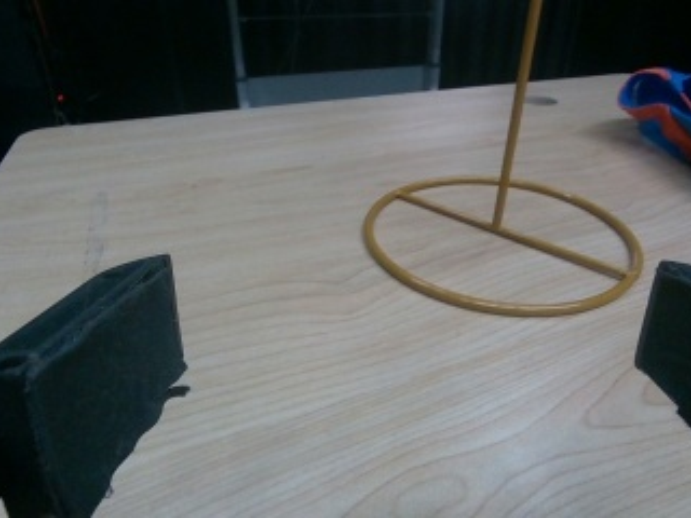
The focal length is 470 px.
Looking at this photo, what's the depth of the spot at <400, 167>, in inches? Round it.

15 inches from the camera.

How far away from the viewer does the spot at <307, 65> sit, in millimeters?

I'd estimate 1809 millimeters.

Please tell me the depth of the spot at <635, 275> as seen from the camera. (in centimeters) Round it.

The camera is 23 centimeters from the spot at <635, 275>.

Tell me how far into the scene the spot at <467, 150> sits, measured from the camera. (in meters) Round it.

0.41 meters.

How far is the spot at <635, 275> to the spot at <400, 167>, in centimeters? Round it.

Roughly 19 centimeters in a straight line.

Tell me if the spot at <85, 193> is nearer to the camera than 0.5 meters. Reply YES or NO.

YES

